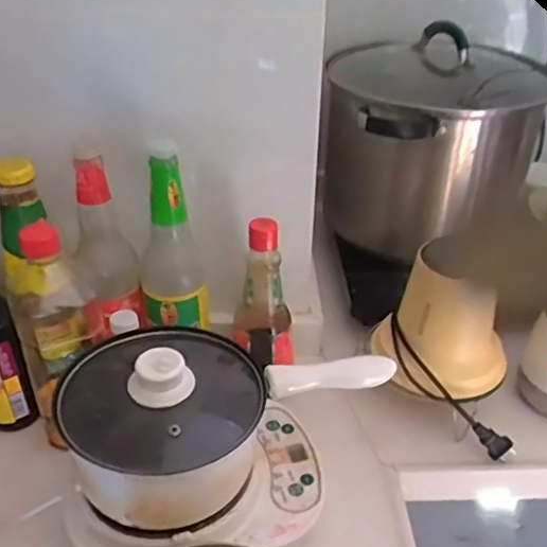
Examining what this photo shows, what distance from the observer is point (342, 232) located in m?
0.93

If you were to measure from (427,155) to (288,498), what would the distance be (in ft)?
1.48

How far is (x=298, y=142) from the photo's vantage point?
2.217 feet

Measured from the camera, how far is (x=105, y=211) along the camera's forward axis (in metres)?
0.62

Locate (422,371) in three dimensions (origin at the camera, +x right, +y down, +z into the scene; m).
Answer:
(0.153, 0.101, 0.642)

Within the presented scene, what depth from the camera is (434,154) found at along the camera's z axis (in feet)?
2.56

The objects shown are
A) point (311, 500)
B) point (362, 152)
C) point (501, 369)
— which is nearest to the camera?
point (311, 500)

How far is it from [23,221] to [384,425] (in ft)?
1.42

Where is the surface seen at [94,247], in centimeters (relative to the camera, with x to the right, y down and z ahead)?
(-18.0, -2.6, 63.5)

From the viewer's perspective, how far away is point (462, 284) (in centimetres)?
69.9

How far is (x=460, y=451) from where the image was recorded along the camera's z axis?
0.67 metres

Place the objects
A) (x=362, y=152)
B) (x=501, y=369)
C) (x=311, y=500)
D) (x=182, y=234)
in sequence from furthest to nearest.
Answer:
(x=362, y=152), (x=501, y=369), (x=182, y=234), (x=311, y=500)

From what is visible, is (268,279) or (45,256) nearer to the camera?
(45,256)

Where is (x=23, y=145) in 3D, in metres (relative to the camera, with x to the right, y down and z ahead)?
(-0.261, -0.133, 0.660)

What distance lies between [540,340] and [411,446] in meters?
0.18

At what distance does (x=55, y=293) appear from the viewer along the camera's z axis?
1.981 feet

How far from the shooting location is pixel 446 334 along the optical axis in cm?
73.4

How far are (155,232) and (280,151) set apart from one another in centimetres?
17.2

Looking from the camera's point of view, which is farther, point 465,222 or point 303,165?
point 465,222

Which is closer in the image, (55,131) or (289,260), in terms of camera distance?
(55,131)

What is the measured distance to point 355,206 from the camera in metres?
0.89

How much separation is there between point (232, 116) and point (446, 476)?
1.528 feet

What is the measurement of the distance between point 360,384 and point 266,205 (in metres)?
0.28
